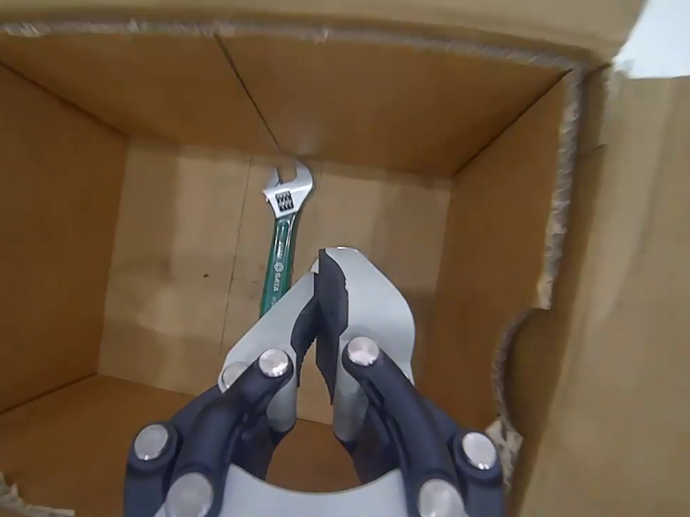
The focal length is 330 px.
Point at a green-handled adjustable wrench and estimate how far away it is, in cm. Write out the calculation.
Location: (287, 200)
Edge pixels: (260, 311), (289, 182)
Size in the image = √((289 − 260)² + (311 − 182)²) = 132 px
True size ≈ 11.2 cm
Depth = focal length × true size ÷ size in the image = 330 × 11.2 ÷ 132 = 28.0 cm
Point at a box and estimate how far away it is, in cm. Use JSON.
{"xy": [93, 146], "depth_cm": 26.0}
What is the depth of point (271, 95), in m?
0.176
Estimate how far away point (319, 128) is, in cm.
21.3
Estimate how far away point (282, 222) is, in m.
0.278
